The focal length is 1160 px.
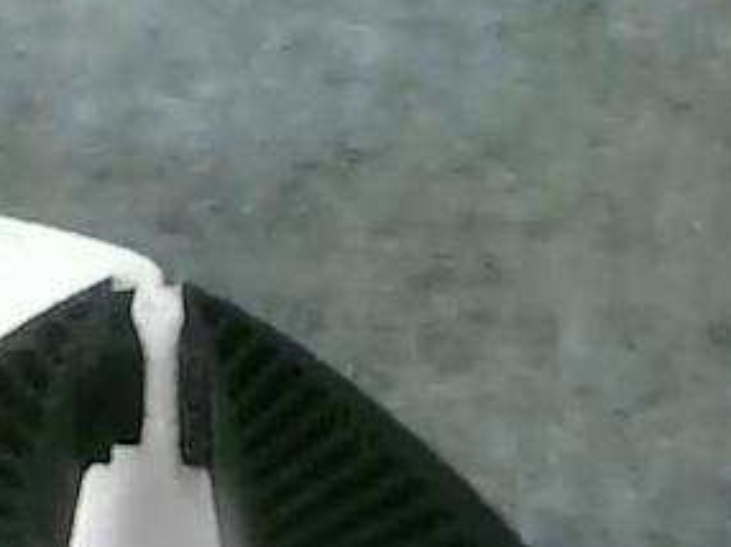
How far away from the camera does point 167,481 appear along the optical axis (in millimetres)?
134

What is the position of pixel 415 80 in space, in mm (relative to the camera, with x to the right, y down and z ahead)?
(7, -26, 155)

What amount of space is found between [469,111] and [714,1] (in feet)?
0.119

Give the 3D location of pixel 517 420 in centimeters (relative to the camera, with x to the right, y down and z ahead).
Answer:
(2.0, 1.9, 16.2)

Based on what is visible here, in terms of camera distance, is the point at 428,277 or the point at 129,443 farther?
the point at 428,277

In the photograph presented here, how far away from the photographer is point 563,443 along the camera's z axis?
163 millimetres

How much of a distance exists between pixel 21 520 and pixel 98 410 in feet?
0.079

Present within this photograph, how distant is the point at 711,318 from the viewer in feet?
0.542

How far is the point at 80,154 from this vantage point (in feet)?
0.489

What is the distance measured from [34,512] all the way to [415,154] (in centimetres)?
7.9

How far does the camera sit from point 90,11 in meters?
0.148

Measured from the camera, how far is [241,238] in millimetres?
153

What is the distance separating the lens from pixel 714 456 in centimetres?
16.7

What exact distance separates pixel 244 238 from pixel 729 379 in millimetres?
68

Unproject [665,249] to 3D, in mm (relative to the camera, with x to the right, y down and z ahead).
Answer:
(40, -4, 163)

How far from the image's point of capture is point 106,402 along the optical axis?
11.8 cm

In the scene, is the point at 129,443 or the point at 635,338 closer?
the point at 129,443

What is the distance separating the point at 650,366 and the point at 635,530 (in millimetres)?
22

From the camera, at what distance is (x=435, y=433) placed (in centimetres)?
16.0
